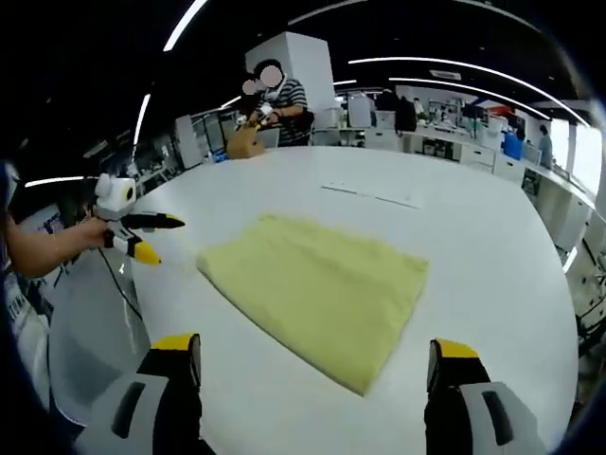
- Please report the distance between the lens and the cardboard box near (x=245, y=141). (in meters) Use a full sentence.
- The cardboard box near (x=245, y=141) sits 1.156 m from the camera.
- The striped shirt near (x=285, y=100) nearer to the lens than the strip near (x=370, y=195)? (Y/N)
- N
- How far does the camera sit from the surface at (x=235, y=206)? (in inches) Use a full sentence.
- The distance between the lens and the surface at (x=235, y=206) is 22.3 in.
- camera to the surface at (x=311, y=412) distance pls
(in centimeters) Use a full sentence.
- The z-distance from the camera to the surface at (x=311, y=412) is 14.4 cm.
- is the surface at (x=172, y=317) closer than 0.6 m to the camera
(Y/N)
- Y
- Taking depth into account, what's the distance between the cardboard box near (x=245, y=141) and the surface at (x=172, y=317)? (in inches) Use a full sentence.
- The straight-line distance between the cardboard box near (x=245, y=141) and the surface at (x=172, y=317) is 48.1 in.
